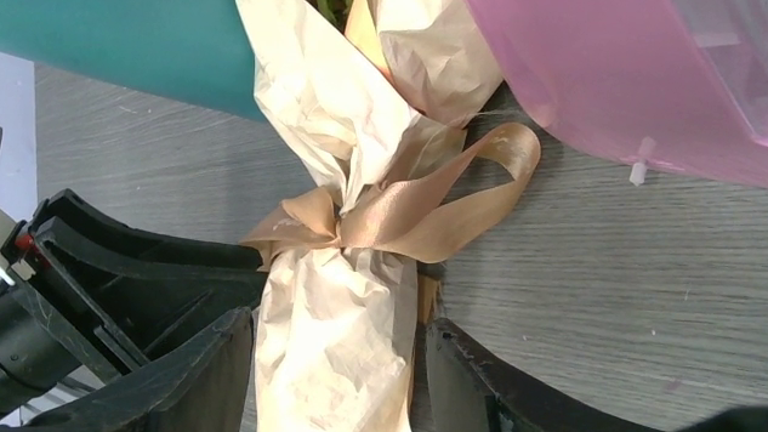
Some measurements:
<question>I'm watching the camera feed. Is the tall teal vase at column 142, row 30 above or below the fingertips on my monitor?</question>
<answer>Above</answer>
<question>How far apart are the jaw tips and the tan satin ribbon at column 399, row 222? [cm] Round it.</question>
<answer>Approx. 7 cm</answer>
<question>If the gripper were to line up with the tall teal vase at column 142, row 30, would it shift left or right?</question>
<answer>Left</answer>
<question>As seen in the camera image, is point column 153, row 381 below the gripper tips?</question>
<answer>Yes</answer>
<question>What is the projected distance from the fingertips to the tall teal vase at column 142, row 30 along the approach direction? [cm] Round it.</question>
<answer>Approx. 17 cm</answer>
